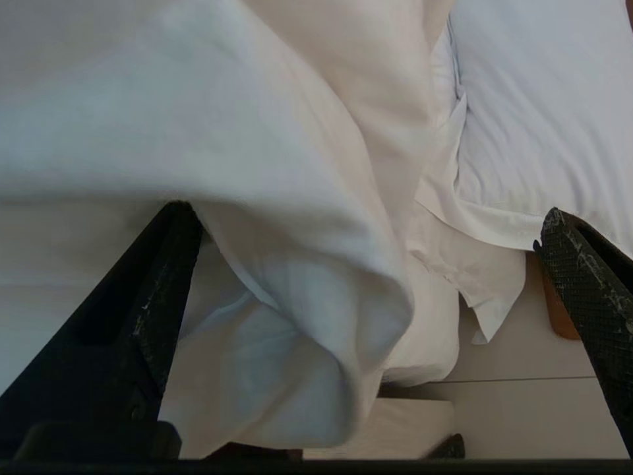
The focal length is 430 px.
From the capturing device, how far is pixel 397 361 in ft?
1.79

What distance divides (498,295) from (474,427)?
0.831 ft

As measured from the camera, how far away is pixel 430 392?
82.9 centimetres

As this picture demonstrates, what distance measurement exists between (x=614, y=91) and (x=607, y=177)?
152mm

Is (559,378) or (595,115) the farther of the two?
(559,378)

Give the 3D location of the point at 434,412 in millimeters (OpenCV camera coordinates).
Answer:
(205, 303, 721)

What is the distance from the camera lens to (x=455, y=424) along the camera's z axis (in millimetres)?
791

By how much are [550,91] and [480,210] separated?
20.3cm

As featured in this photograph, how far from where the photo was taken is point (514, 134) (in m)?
0.53

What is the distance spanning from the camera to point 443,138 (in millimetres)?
551

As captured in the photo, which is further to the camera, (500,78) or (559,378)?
(559,378)

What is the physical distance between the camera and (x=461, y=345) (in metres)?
0.83

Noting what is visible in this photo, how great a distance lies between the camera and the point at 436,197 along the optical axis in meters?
0.52

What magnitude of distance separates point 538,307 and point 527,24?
498mm

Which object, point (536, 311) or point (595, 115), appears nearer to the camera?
point (595, 115)

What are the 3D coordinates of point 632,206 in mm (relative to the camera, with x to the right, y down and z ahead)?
(435, -42, 550)

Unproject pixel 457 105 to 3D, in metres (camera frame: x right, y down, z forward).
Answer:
(0.198, -0.184, 0.581)

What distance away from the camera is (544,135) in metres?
0.53

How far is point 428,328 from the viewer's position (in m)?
0.59

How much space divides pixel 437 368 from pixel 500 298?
22.4cm

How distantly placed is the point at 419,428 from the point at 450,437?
5.75 inches
